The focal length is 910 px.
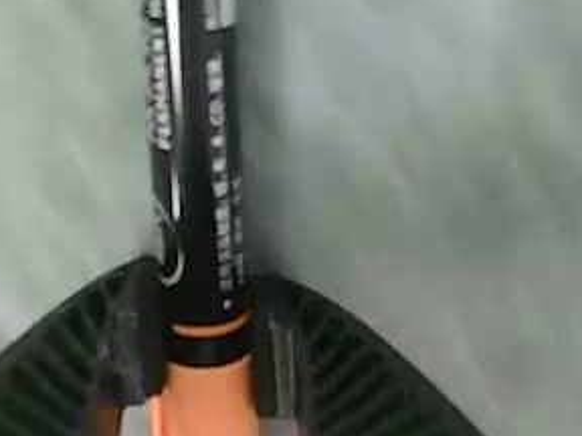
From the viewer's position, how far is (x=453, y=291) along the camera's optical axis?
138 millimetres

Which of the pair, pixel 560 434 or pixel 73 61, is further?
pixel 560 434

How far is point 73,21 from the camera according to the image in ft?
0.38

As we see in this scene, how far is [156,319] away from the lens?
12.1 cm

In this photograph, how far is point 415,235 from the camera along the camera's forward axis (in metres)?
0.13

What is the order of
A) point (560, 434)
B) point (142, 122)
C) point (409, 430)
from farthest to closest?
point (560, 434), point (142, 122), point (409, 430)

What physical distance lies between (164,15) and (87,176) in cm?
2.7

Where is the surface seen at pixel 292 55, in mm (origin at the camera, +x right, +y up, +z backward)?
(0, 22, -121)

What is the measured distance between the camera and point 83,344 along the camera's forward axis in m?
0.11

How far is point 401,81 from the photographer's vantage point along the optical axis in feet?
0.41

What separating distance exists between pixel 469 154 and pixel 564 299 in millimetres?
29

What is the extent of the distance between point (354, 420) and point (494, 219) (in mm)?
43

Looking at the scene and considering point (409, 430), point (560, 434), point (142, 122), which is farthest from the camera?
point (560, 434)

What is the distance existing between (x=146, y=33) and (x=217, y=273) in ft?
0.11

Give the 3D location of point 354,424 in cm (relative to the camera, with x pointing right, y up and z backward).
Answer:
(0.7, -2.3, -10.3)

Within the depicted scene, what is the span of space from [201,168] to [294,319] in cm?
2.3

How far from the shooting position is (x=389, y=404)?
0.11 meters

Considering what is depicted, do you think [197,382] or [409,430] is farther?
[197,382]

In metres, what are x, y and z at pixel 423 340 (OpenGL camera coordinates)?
(0.020, -0.019, -0.141)

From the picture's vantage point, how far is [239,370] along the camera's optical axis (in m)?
0.13

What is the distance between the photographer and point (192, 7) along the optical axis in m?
0.11

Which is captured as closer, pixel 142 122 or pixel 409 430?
pixel 409 430

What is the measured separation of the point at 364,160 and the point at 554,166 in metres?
0.03
